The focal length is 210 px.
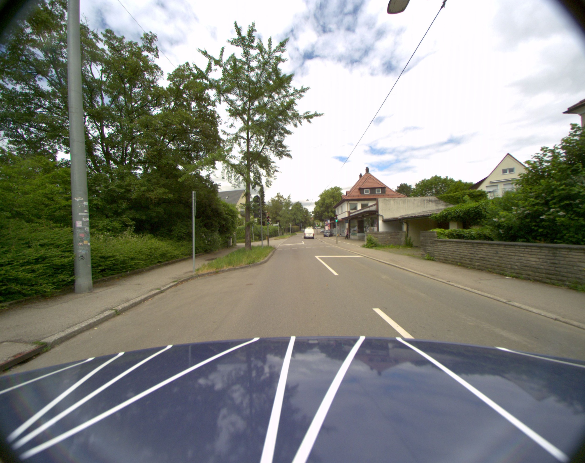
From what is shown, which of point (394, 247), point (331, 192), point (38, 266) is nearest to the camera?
point (38, 266)

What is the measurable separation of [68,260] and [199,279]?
343cm

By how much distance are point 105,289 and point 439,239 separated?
40.1 feet

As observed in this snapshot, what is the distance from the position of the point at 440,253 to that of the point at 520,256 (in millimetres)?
2915

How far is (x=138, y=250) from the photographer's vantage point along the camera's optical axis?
26.1 feet

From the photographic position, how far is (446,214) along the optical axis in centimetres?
1161

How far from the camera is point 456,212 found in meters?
10.9

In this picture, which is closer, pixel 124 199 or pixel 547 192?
pixel 547 192

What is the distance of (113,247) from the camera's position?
7.23 m

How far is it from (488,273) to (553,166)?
339 cm

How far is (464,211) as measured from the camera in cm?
1041

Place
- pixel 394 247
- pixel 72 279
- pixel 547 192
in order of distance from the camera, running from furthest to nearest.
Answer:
pixel 394 247 → pixel 547 192 → pixel 72 279

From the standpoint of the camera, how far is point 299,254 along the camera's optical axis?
44.9 ft

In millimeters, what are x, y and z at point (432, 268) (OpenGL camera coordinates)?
(5389, -1338, -7966)

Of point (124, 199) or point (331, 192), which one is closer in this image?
point (124, 199)

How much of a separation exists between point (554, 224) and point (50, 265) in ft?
42.4

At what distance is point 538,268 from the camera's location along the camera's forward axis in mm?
5165

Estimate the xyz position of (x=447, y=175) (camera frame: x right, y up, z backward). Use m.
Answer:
(52.63, 19.79, -70.45)

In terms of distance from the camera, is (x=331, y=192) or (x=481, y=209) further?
(x=331, y=192)

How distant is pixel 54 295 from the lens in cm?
494

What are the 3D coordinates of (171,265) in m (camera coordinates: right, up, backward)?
(-5.90, -1.55, -9.91)

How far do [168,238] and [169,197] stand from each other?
2783 millimetres

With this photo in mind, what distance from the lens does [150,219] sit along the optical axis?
1087 cm
